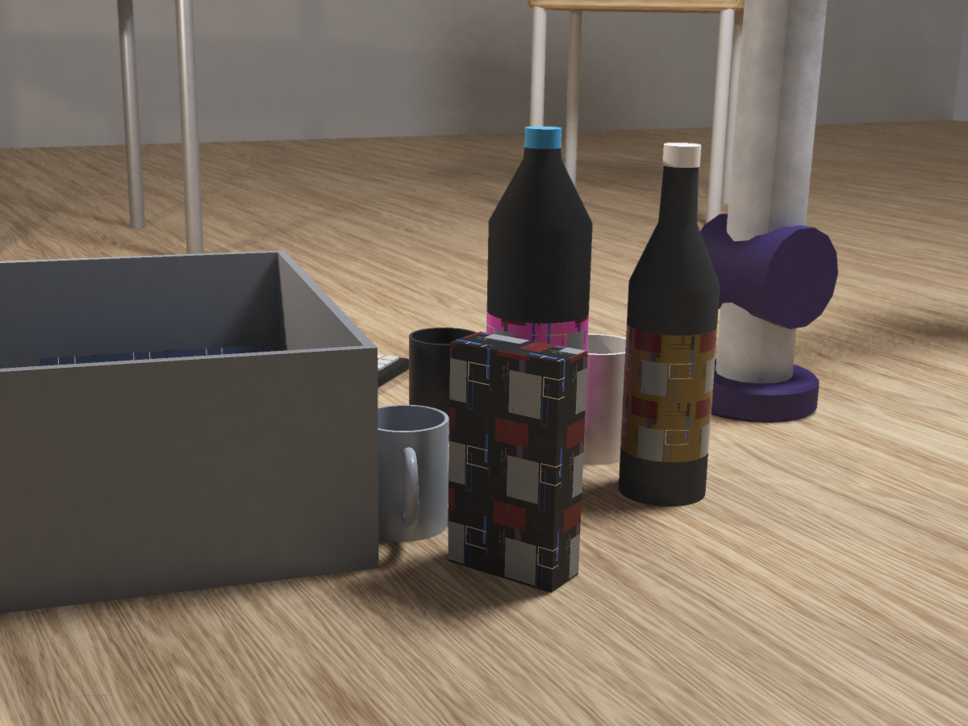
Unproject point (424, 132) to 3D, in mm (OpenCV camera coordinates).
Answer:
(-218, -846, 4512)

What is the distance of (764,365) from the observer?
128.4cm

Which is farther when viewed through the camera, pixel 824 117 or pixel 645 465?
pixel 824 117

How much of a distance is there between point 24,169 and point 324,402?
2.715 m

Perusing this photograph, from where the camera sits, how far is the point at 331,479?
2.906ft

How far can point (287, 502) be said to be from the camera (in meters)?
0.880

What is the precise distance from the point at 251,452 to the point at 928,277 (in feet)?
4.944

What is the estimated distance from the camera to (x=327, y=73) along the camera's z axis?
4.272 metres

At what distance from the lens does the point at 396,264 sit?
2.082 metres

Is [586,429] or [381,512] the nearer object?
[381,512]

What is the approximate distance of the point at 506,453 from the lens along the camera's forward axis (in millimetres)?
877

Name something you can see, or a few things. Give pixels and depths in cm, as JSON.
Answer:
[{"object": "box", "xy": [516, 458], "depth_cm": 87.2}]

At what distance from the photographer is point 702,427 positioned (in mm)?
1037

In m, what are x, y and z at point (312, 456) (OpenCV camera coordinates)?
(-0.122, 0.067, 0.877)

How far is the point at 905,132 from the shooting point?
16.647ft

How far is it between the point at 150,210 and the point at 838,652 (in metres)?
2.104

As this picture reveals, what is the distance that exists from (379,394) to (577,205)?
1.364 ft
